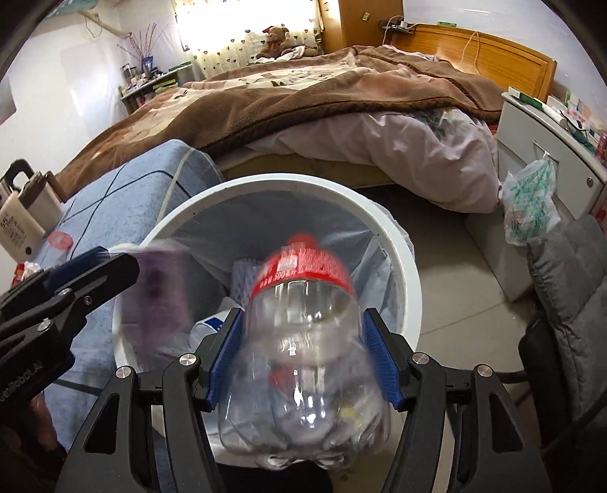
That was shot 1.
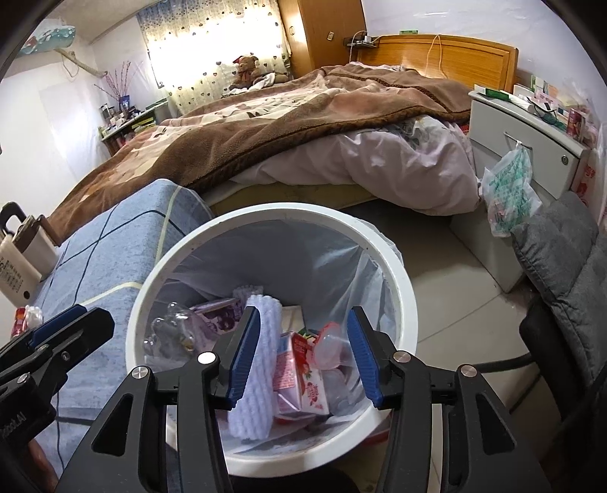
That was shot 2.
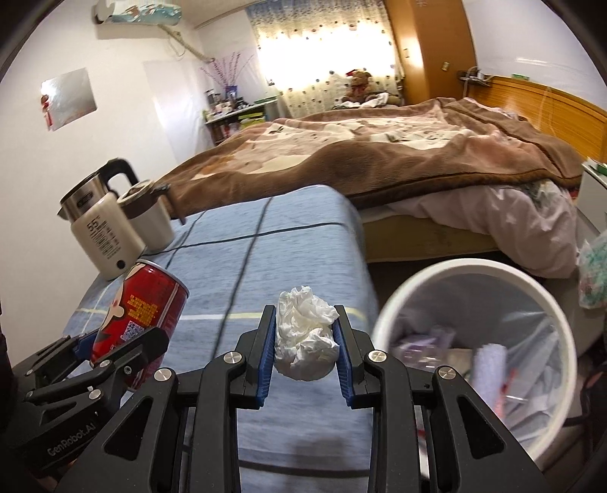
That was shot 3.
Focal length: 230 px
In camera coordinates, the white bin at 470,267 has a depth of 9 inches.
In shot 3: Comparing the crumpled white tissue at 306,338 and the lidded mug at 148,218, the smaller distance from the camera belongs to the crumpled white tissue.
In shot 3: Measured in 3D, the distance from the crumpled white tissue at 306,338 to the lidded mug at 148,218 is 16 inches.
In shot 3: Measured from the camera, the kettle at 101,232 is 13 inches away.
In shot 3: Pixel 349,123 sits 48 inches from the camera.
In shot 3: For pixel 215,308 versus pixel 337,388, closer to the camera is pixel 337,388.
